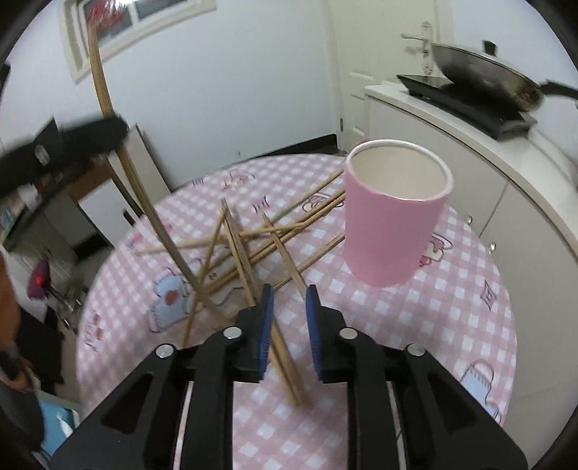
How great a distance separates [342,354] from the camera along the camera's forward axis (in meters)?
0.068

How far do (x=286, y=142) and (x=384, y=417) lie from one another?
173.6 cm

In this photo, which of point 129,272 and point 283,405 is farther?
point 129,272

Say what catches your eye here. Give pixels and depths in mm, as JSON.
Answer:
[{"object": "pink cup", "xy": [394, 220], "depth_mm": 129}, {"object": "pink checked cloth", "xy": [452, 325], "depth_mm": 151}]

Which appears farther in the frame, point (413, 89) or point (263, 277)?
point (413, 89)

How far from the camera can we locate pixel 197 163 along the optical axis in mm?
1479

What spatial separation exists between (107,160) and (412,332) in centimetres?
111.0

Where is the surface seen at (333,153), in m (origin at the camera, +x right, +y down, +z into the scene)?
(0.361, -0.654, 1.668)

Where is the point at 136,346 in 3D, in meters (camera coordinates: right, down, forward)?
(-0.170, 0.124, 0.187)

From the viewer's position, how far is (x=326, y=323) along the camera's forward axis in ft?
0.278

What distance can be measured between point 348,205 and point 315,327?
10.5cm

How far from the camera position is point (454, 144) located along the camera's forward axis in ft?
0.909

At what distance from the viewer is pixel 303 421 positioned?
0.129 meters

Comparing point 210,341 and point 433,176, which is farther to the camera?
point 433,176

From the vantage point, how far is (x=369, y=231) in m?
0.151

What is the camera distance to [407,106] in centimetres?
34.2

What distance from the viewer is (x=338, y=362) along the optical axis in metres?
0.065

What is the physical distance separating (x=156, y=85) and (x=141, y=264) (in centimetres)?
135.6
